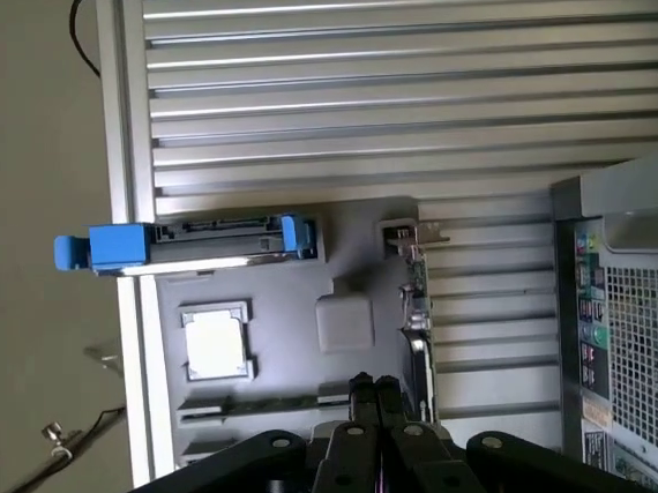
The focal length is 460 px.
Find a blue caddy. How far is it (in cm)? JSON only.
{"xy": [201, 244], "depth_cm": 21.8}
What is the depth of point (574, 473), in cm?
8.9
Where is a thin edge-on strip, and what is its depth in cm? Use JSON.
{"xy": [259, 403], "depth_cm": 36.9}
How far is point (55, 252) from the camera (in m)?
0.21
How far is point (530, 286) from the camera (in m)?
0.38
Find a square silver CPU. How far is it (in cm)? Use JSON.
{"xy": [215, 343], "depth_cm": 35.5}
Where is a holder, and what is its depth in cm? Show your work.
Location: (346, 321)
Edges: (316, 325), (371, 320)
Size in the image = sqrt((371 - 316)^2 + (325 - 320)^2) = 55 px
Real size ≈ 2.8 cm
Distance from the camera = focal length * real size / size in the image = 460 * 2.8 / 55 = 23.4 cm
